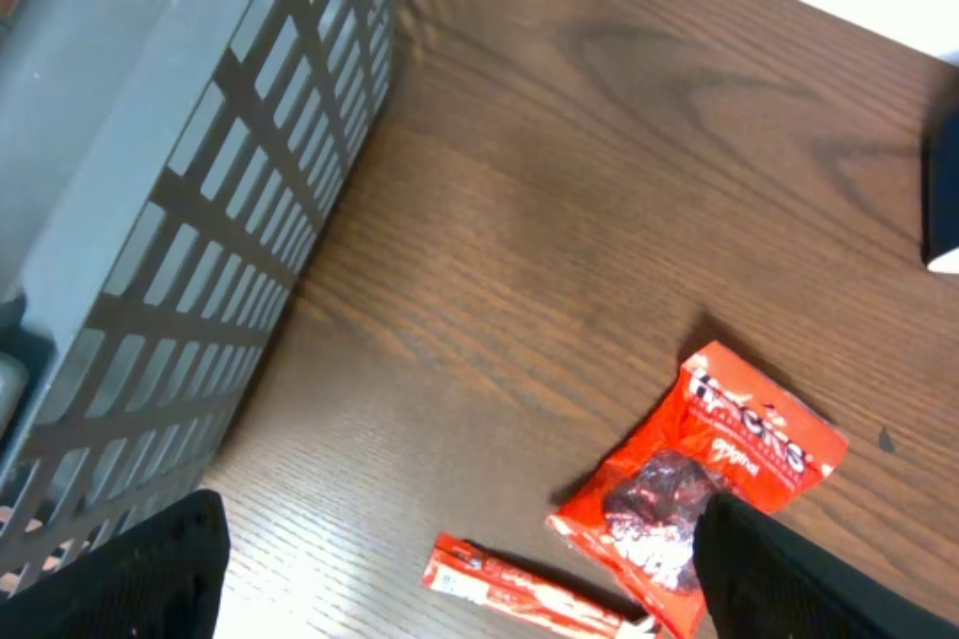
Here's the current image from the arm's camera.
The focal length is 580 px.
left or right: which way does the red snack bag at (x=730, y=437) go to reach the grey plastic basket at (x=123, y=196)?

Left

Imagine the robot picked up the red snack bag at (x=730, y=437) and placed it at the grey plastic basket at (x=123, y=196). Would it have moved the object closer to the camera or farther from the camera?

Closer

If the robot picked up the grey plastic basket at (x=123, y=196), which way would it have to carry it in the image to reach the red snack bag at (x=730, y=437), down or up?

Down

